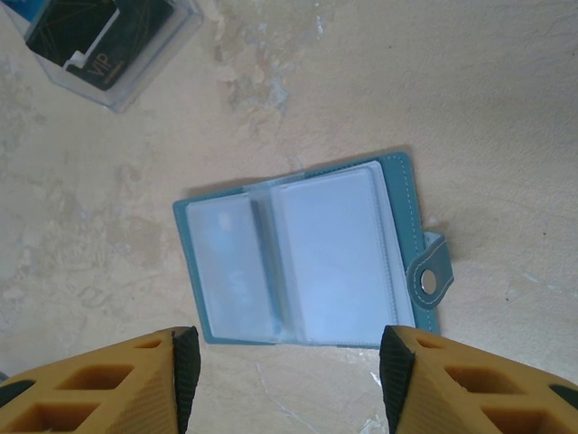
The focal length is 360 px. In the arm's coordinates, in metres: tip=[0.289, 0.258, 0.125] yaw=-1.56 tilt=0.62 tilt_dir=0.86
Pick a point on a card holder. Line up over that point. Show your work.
Card holder: pixel (307, 262)
Spot straight below the gripper: (385, 266)
Offset right in the image ≈ -0.045 m
Offset up in the image ≈ -0.003 m
Image right, in the arm's axes = (cos(yaw), sin(yaw)) = (cos(-1.56), sin(-1.56)) = (0.011, -1.000)
Image up, in the arm's axes = (-sin(yaw), cos(yaw)) = (1.000, 0.011)
Move = offset right × image right + offset up × image up = -0.045 × (0.011, -1.000) + (-0.003) × (1.000, 0.011) = (-0.003, 0.045) m
Target = tip + move = (0.289, 0.258) + (-0.003, 0.045) = (0.286, 0.303) m
Distance to move = √((-0.003)² + 0.045²) = 0.045 m
Already lined up (within 0.02 m)? 0.045 ≥ 0.02, so no
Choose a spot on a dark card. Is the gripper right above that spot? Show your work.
Dark card: pixel (123, 45)
Spot straight below the gripper: (385, 266)
Offset right in the image ≈ -0.177 m
Offset up in the image ≈ 0.139 m
Image right, in the arm's axes = (cos(yaw), sin(yaw)) = (cos(-1.56), sin(-1.56)) = (0.011, -1.000)
Image up, in the arm's axes = (-sin(yaw), cos(yaw)) = (1.000, 0.011)
Move = offset right × image right + offset up × image up = -0.177 × (0.011, -1.000) + 0.139 × (1.000, 0.011) = (0.137, 0.179) m
Target = tip + move = (0.289, 0.258) + (0.137, 0.179) = (0.426, 0.437) m
Distance to move = √(0.137² + 0.179²) = 0.225 m
Lined up (within 0.02 m)? 0.225 ≥ 0.02, so no
